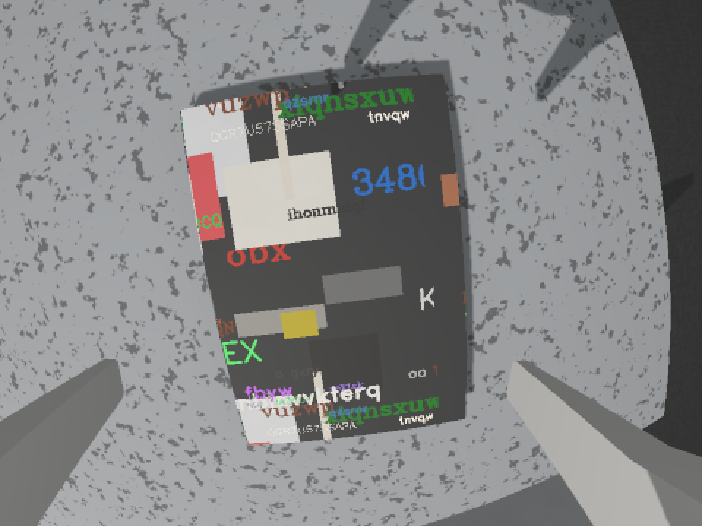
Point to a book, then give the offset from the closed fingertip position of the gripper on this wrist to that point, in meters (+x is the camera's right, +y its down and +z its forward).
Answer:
(334, 256), offset (0.000, -0.035, 0.113)

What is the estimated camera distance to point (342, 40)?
0.20 metres

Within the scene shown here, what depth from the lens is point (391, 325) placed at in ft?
0.73

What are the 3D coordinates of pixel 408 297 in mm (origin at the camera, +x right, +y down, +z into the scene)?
(32, 19, 219)

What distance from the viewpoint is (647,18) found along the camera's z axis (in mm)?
846

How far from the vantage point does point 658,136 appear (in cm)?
92.8

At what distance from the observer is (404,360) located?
0.747 feet

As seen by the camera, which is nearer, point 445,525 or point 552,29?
point 552,29

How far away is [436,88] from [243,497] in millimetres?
305

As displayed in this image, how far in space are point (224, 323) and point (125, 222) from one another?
0.09m

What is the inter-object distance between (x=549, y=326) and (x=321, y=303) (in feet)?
0.50

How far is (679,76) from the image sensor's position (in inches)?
34.97

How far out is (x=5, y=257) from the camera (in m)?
0.21

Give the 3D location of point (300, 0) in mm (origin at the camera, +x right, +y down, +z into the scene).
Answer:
(-26, -148, 194)

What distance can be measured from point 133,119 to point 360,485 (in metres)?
0.29

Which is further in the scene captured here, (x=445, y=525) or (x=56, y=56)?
(x=445, y=525)

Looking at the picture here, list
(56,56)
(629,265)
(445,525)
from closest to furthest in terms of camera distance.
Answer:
(56,56), (629,265), (445,525)

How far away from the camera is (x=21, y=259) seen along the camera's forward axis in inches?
8.50
